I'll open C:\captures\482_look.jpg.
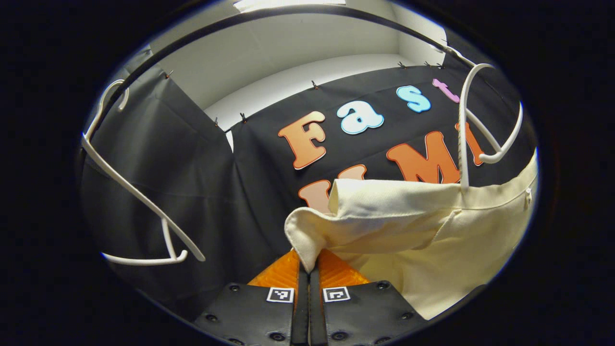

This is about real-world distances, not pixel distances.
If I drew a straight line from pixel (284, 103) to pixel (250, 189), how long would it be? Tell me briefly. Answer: 25.8 in
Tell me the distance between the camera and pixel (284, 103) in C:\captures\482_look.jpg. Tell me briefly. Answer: Approximately 35.7 in.
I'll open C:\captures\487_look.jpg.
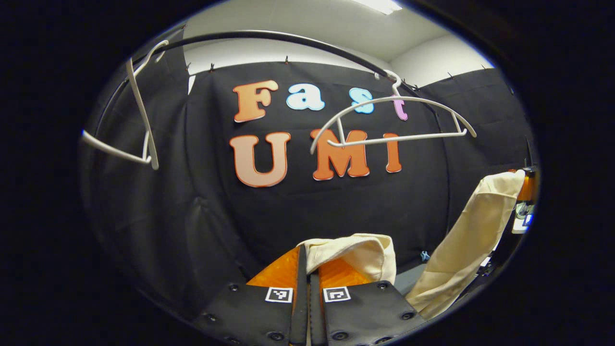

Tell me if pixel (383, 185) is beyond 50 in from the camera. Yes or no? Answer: no
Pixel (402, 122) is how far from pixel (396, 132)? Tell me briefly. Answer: Around 4.8 in.
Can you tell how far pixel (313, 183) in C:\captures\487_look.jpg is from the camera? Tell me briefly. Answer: Somewhere near 32.8 in.
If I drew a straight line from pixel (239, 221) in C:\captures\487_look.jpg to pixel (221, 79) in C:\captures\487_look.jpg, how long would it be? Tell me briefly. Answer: I get 40.4 in.
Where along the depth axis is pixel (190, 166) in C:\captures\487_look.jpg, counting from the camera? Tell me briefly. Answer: Looks like 25.5 in.
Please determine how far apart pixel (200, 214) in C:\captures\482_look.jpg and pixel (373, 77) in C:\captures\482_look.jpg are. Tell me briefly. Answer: Roughly 49.3 in.
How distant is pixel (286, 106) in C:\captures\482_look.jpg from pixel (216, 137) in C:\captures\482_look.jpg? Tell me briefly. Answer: Around 19.0 in, point to point.
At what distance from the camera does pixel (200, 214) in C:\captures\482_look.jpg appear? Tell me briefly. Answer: Maybe 17.1 in.
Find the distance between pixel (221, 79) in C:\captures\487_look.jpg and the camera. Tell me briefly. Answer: That's 27.6 in.
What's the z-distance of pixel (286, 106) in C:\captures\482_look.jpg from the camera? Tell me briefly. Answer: I'd say 35.2 in.
